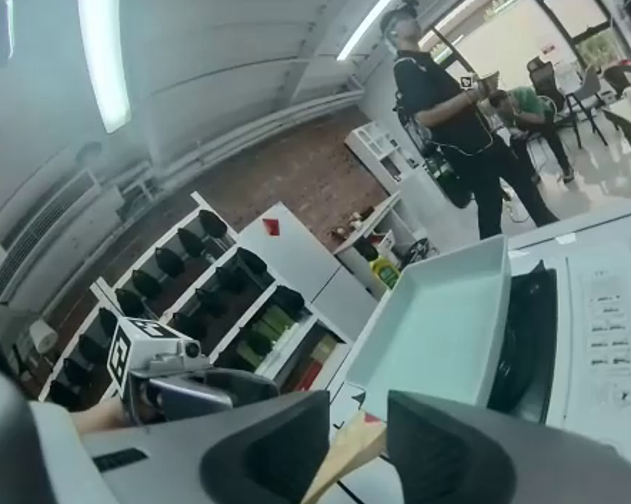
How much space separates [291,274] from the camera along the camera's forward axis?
1.838m

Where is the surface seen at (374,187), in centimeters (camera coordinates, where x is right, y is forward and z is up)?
(95.4, 349.3, 109.3)

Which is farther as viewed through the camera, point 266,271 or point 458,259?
point 266,271

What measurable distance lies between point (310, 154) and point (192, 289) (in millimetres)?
2520

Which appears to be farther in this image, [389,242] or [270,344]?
[389,242]

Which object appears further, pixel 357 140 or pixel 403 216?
pixel 357 140

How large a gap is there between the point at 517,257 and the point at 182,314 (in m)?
1.738

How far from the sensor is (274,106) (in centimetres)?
303.7

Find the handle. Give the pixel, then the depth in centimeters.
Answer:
[346,460], 10.9 centimeters

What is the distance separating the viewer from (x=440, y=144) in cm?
102.8

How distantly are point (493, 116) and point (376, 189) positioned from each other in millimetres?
2420

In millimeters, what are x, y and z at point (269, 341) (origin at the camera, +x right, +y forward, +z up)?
(-366, 1540, -660)

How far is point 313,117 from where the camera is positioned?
3397 millimetres

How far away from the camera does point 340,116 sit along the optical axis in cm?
373.8

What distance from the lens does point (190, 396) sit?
0.458 ft

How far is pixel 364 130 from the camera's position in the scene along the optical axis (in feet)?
10.945

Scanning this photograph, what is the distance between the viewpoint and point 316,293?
187.3cm

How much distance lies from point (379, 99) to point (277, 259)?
3743 millimetres
